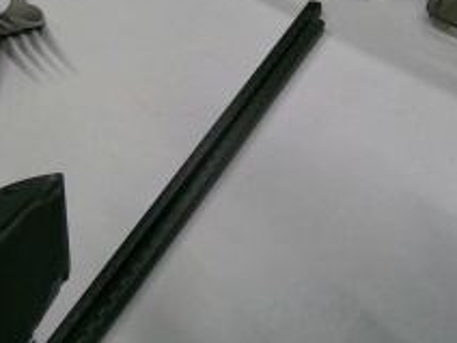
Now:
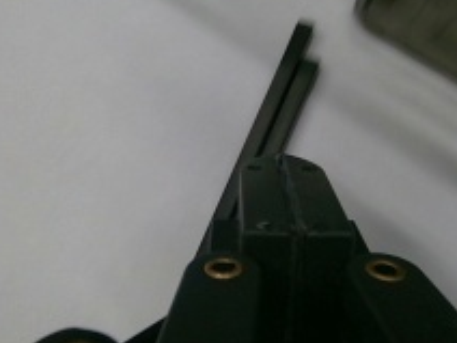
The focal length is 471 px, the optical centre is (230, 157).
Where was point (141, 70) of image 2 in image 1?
[250, 47]
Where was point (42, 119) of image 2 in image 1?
[168, 77]
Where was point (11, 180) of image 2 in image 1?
[143, 115]
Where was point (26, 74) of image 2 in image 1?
[154, 48]
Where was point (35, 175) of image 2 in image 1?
[163, 113]
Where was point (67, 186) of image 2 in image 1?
[191, 121]
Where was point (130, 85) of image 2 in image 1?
[241, 56]
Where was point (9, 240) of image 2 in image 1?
[141, 156]
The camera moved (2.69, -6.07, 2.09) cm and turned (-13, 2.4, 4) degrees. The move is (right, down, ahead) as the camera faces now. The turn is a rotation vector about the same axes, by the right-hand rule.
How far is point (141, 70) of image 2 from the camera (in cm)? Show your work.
Same point in image 1: (250, 47)
Lens distortion: small
Corrected for the turn = (250, 47) rotated by (13, -2.4, -4) degrees = (219, -75)
Disparity in y = -75 − 70 = -145 px
Pixels from centre = -75 − 157 = -232 px
Depth = (focal length × move down − pixels from centre × move ahead) ÷ disparity = (471 × (-6.07) − (-232) × 2.09) ÷ (-145) = (-2858.97 − (-484.88)) ÷ (-145) = -2374.09 ÷ (-145) = 16.4 cm
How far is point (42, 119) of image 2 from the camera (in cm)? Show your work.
Same point in image 1: (168, 77)
Lens distortion: small
Corrected for the turn = (168, 77) rotated by (13, -2.4, -4) degrees = (133, -35)
Disparity in y = -35 − 119 = -154 px
Pixels from centre = -35 − 157 = -192 px
Depth = (focal length × move down − pixels from centre × move ahead) ÷ disparity = (471 × (-6.07) − (-192) × 2.09) ÷ (-154) = (-2858.97 − (-401.28)) ÷ (-154) = -2457.69 ÷ (-154) = 16.0 cm
